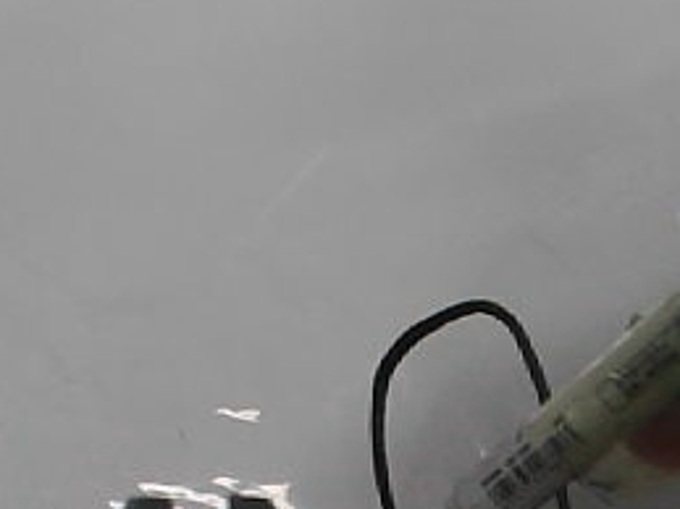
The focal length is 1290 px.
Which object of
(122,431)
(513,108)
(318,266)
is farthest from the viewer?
(513,108)

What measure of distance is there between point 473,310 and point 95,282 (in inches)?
3.58

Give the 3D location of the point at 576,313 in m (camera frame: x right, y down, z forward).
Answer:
(0.056, 0.014, 0.321)

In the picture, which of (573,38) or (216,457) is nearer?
(216,457)

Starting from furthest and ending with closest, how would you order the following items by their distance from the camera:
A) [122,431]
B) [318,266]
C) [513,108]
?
1. [513,108]
2. [318,266]
3. [122,431]

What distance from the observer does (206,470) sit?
0.906ft

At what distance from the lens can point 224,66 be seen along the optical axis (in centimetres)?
29.8

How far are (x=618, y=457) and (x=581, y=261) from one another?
7.1 cm

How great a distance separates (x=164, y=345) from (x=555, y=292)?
99mm

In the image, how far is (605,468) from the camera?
0.27 m

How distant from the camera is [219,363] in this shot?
28.2 centimetres

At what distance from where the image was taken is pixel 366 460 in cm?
29.1

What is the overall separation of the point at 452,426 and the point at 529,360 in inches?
1.03

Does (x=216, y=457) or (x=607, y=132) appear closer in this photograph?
(x=216, y=457)

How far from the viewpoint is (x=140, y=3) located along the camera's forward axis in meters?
0.29

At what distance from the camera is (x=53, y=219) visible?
274 mm

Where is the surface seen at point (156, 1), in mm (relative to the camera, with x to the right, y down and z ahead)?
(-42, -59, 295)

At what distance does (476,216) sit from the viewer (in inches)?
12.44

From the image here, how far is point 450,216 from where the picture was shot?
1.027ft

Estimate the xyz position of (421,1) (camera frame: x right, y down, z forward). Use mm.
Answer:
(20, -63, 323)

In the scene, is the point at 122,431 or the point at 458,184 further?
the point at 458,184

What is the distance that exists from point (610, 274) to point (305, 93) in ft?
0.29

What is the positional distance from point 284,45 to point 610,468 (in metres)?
0.12
